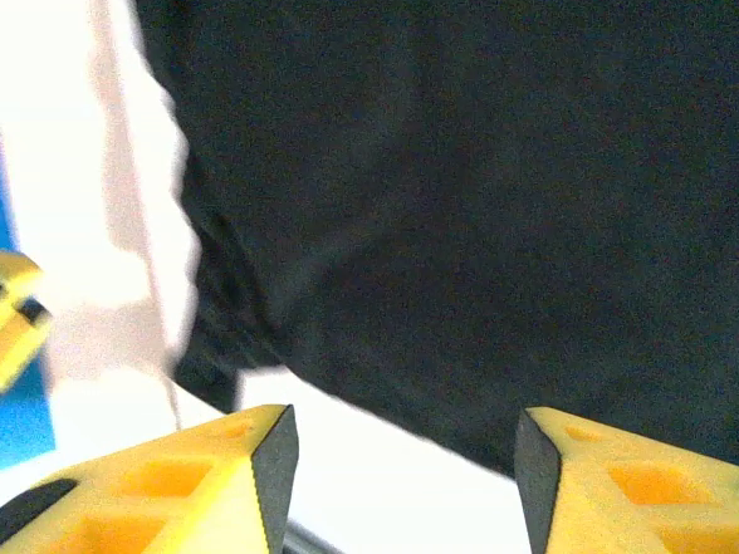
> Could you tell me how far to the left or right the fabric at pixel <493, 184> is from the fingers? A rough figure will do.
Probably 5 cm to the right.
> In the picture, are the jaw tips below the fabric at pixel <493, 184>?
Yes.
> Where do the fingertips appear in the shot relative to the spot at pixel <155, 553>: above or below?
In the shot, the fingertips are above the spot at pixel <155, 553>.
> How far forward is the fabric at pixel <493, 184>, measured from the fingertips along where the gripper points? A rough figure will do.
19 cm forward.
